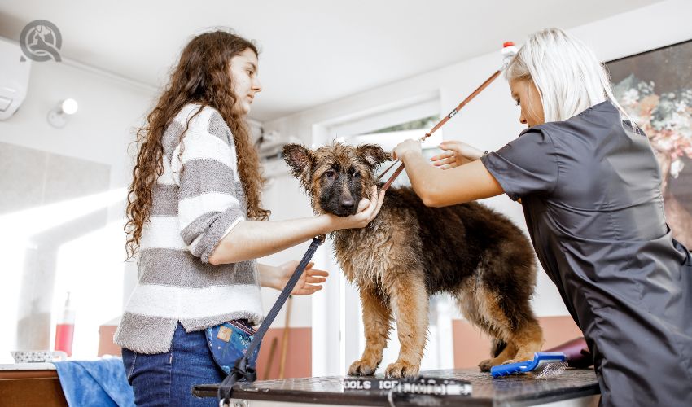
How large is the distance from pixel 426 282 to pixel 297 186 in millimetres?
3259

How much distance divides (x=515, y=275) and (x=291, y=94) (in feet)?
10.5

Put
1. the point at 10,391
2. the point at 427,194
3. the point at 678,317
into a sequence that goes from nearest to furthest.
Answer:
the point at 678,317 → the point at 427,194 → the point at 10,391

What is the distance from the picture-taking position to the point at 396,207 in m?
2.07

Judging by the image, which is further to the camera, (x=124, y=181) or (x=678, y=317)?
(x=124, y=181)

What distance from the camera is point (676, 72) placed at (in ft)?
10.9

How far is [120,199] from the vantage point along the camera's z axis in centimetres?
432

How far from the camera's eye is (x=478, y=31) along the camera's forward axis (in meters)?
3.87

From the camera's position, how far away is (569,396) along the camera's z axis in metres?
1.24

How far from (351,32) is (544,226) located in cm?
281

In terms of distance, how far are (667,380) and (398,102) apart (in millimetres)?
3708

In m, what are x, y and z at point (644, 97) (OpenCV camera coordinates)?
(1.86, -0.66, 3.41)

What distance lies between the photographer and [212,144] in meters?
1.54

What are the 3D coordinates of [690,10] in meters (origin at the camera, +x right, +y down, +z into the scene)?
(2.12, -1.19, 3.37)

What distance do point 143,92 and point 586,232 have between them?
416 cm

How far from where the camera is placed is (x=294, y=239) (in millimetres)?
1511

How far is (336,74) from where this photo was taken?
4539 mm

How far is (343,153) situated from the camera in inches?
81.5

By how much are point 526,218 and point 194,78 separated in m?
1.12

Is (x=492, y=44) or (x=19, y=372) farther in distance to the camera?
(x=492, y=44)

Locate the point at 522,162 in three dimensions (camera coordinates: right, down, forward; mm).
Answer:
(442, -103, 1372)

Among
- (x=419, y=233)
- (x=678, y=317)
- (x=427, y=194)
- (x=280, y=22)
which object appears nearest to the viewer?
(x=678, y=317)

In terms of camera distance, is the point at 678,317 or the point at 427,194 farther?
the point at 427,194
